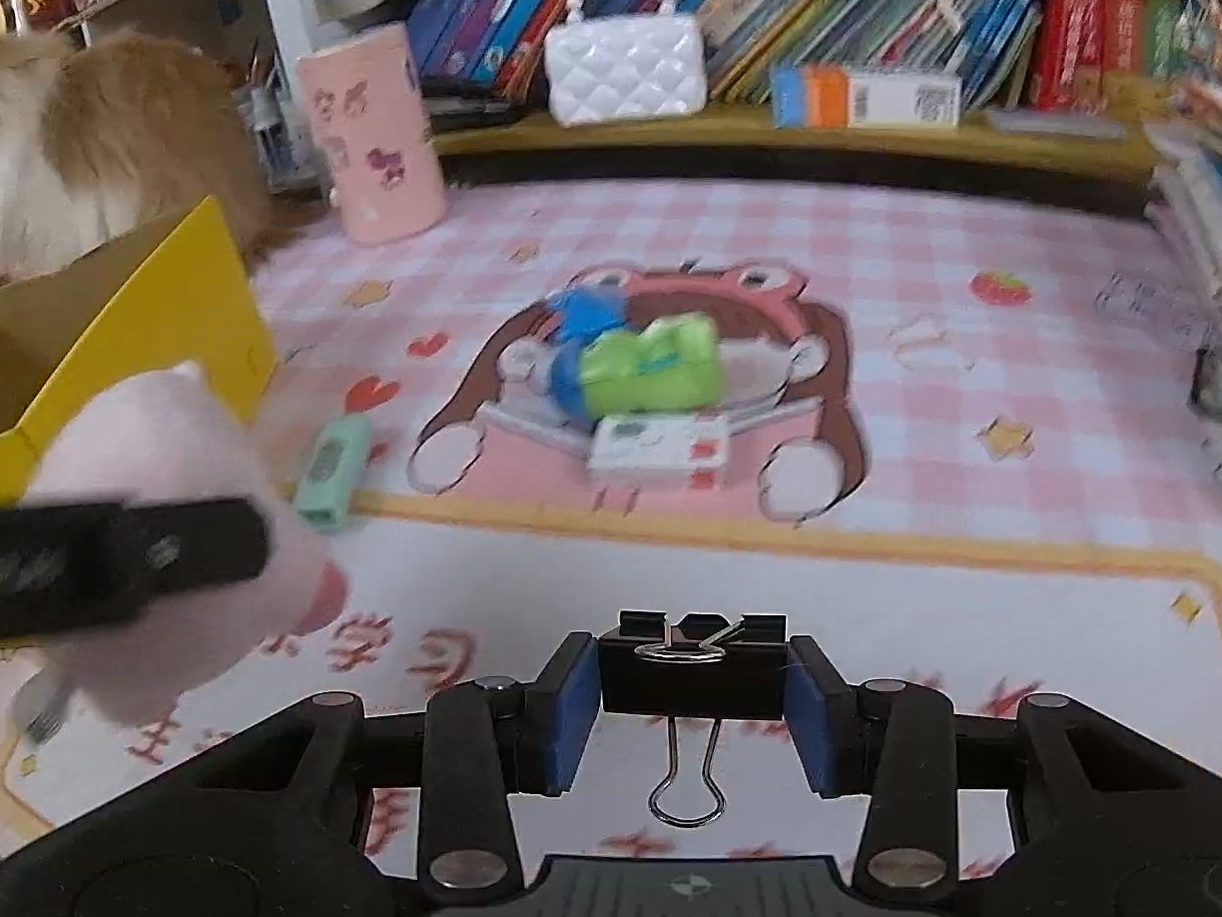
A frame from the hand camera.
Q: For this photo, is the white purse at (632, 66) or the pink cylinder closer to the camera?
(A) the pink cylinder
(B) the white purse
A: (A)
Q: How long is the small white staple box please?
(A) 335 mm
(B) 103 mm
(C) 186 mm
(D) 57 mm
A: (D)
